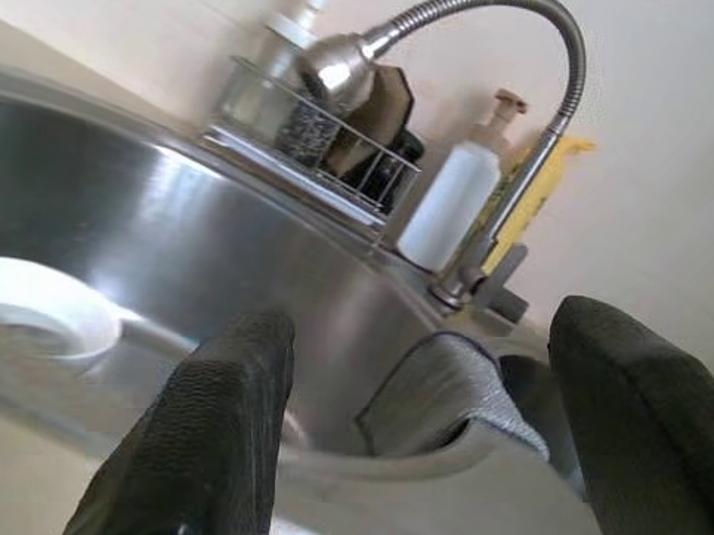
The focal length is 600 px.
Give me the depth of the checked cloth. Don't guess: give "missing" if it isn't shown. missing
